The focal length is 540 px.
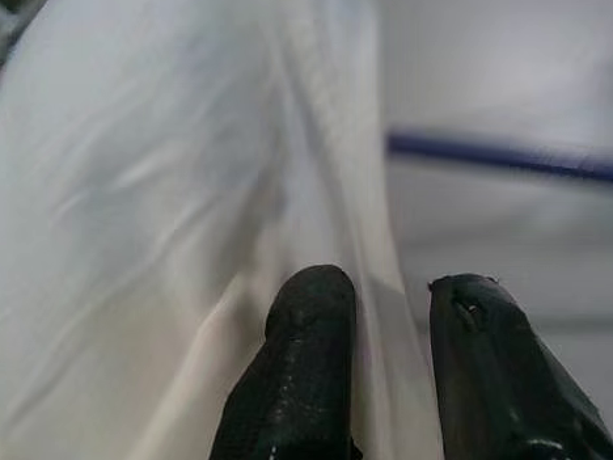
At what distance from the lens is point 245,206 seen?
11.2 cm

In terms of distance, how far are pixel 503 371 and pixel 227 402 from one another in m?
0.035

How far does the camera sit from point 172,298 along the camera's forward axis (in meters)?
0.102

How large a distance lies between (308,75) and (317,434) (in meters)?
0.091

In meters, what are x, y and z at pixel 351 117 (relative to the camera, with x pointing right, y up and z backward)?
(0.011, 0.026, -0.125)

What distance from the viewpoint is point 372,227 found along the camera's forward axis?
0.373 ft

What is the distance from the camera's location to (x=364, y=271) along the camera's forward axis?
4.14 inches

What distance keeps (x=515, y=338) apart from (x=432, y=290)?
2.1 centimetres

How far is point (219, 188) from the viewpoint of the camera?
11.3cm

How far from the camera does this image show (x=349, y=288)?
87 millimetres

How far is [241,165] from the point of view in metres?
0.116

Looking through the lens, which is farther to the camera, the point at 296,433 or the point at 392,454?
the point at 392,454

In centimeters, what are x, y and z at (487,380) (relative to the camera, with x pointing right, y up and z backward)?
(2.2, -1.9, -6.4)

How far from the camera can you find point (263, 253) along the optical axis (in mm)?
108

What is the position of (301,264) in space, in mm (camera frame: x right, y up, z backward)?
(-1, -7, -107)

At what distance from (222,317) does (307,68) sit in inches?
2.54

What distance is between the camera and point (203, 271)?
10.4 cm
